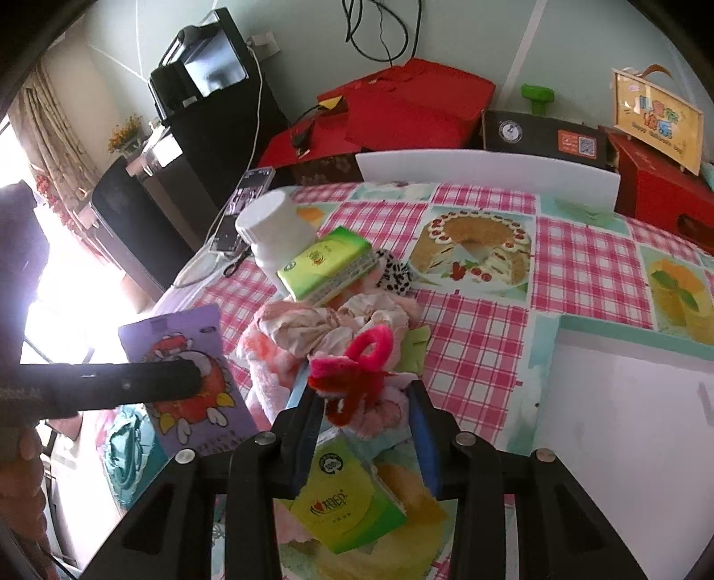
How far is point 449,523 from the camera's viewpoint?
11.4cm

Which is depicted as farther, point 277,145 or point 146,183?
point 146,183

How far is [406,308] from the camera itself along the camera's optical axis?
0.184 metres

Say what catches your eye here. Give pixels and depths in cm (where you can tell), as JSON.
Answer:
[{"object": "white board", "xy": [625, 420]}, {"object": "pale pink scrunchie", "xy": [330, 326], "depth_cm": 15.5}, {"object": "spotted scrunchie", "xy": [395, 275], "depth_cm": 20.7}, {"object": "yellow-green tissue pack", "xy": [346, 500], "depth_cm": 10.5}]

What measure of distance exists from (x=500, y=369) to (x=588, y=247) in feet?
0.525

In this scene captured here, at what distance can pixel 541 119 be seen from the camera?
21.9cm

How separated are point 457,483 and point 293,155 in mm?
594

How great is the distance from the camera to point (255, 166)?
54.6 centimetres

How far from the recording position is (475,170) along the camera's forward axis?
0.312 meters

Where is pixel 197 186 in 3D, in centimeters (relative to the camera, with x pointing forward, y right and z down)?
(53.1, -40.3, -31.5)

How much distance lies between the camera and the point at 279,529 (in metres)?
0.121

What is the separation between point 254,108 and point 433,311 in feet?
2.191

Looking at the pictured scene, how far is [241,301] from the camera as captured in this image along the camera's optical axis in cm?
29.1

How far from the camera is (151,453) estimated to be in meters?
0.103

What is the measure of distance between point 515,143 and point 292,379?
0.360m

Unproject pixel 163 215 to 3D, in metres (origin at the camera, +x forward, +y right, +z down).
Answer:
(0.541, -0.512, -0.257)

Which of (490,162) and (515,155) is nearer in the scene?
(515,155)

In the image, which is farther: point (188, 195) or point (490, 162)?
point (188, 195)
